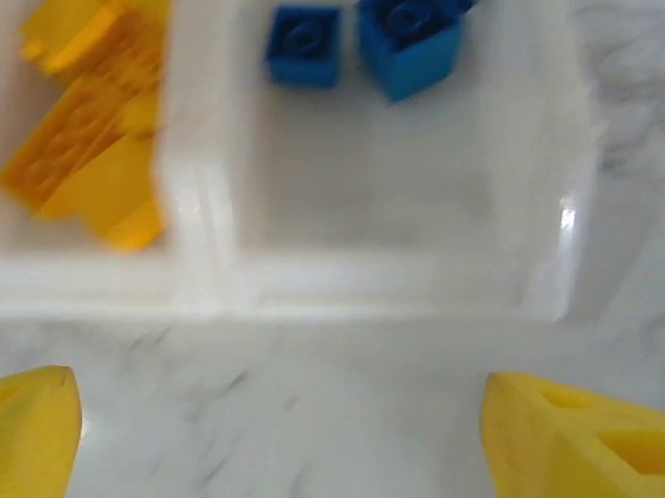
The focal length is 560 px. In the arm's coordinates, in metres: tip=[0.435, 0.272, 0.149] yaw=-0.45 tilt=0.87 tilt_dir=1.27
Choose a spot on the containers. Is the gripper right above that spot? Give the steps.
Containers: pixel (391, 282)
Where the gripper would land: (343, 420)
Error right in the picture ~ 0.021 m
Error up in the picture ~ 0.042 m
Picture right, in the arm's axes = (cos(yaw), sin(yaw)) = (cos(-0.45), sin(-0.45)) = (0.900, -0.435)
Picture up, in the arm's axes = (-sin(yaw), cos(yaw)) = (0.435, 0.900)
Move = error right * picture right + error up * picture up = 0.021 * (0.900, -0.435) + 0.042 * (0.435, 0.900) = (0.037, 0.029) m
Goal = tip + move = (0.435, 0.272) + (0.037, 0.029) = (0.472, 0.301) m
Distance to move = sqrt(0.037**2 + 0.029**2) = 0.047 m
Lined up (within 0.02 m)? 0.047 >= 0.02, so no
